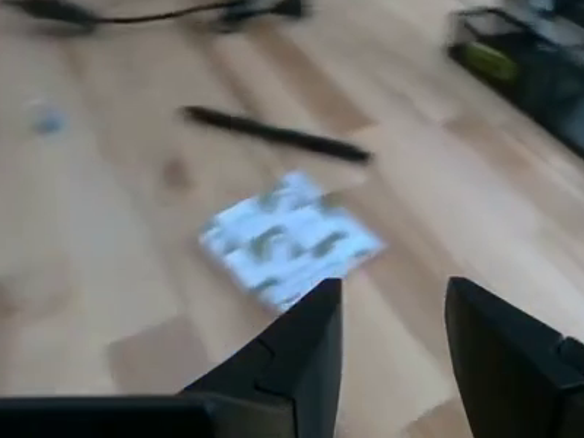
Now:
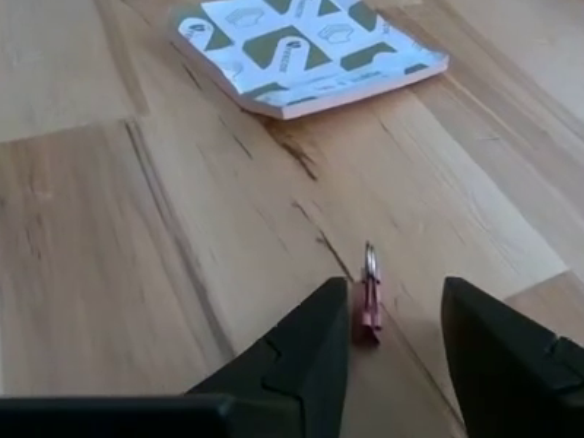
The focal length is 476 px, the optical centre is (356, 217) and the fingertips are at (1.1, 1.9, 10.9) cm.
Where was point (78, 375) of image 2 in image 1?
out of view
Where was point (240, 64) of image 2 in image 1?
[247, 264]
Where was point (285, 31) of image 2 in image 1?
[273, 229]
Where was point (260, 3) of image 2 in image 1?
[255, 207]
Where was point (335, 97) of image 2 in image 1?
[310, 285]
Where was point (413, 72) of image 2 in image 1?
[362, 255]
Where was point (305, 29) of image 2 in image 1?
[286, 226]
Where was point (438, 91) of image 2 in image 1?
[380, 264]
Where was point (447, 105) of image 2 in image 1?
[385, 276]
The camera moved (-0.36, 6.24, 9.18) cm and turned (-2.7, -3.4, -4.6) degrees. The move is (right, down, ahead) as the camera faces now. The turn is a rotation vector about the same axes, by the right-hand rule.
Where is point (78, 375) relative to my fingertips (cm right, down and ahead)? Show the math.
Match in image 1: out of view, so can't triangulate
Depth ~ 9.7 cm
Right of the camera = (x - centre x) * depth / focal length = (78 - 356) * 9.7 / 476 = -5.7 cm
Down from the camera = (y - centre y) * depth / focal length = (375 - 217) * 9.7 / 476 = 3.2 cm
From the fingertips = (right, down, depth) - fingertips = (-5.7, 3.2, 9.7) - (1.1, 1.9, 10.9) = (-6.8, 1.3, -1.2) cm
Between the fingers? no
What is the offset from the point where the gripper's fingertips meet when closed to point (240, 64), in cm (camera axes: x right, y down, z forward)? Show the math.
Match in image 1: (247, 264)
Lens distortion: small
Without the rotation = (247, 264) rotated by (2.7, 3.4, 4.6) degrees = (274, 233)
Shift in y = 233 - 64 = 169 px
Pixels from centre = 233 - 217 = 16 px
Depth = (focal length * move down - pixels from centre * move ahead) / shift = (476 * 6.24 - 16 * 9.18) / 169 = (2970.24 - 146.88) / 169 = 2823.36 / 169 = 16.7 cm
Right of the camera = (x - centre x) * depth / focal length = (240 - 356) * 16.7 / 476 = -4.1 cm
Down from the camera = (y - centre y) * depth / focal length = (64 - 217) * 16.7 / 476 = -5.4 cm
From the fingertips = (right, down, depth) - fingertips = (-4.1, -5.4, 16.7) - (1.1, 1.9, 10.9) = (-5.2, -7.3, 5.8) cm
Between the fingers? no
